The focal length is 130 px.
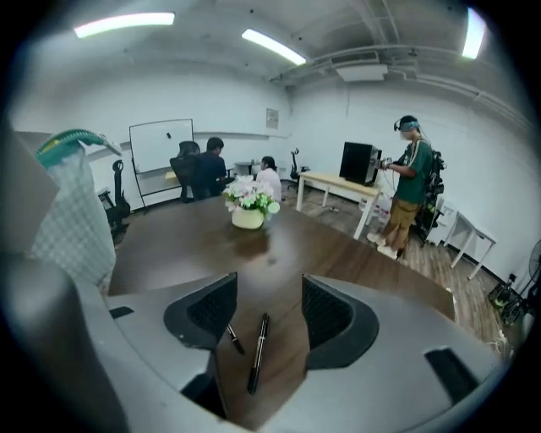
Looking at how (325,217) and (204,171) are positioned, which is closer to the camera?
(204,171)

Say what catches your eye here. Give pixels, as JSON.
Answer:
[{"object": "black pen", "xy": [258, 351]}]

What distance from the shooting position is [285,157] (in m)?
4.00

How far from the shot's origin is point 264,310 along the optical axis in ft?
0.76

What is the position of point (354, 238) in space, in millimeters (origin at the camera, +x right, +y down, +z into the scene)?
(332, 98, 441)

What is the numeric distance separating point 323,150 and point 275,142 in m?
1.42

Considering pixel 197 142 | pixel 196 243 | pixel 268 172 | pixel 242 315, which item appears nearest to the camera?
pixel 242 315

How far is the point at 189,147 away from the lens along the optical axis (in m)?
1.25

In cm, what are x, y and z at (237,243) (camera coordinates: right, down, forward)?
(-10.7, 10.0, 42.0)

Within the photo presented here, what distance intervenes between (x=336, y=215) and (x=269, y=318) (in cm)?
236.6

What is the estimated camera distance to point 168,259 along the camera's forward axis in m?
0.33

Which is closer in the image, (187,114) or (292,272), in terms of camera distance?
(292,272)

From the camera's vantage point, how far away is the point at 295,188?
11.731ft

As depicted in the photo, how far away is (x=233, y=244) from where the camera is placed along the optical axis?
410 millimetres

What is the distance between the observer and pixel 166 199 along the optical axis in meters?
2.42

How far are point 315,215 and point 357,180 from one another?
0.99 metres

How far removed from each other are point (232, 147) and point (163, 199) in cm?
201.1

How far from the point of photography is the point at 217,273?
30.7 cm
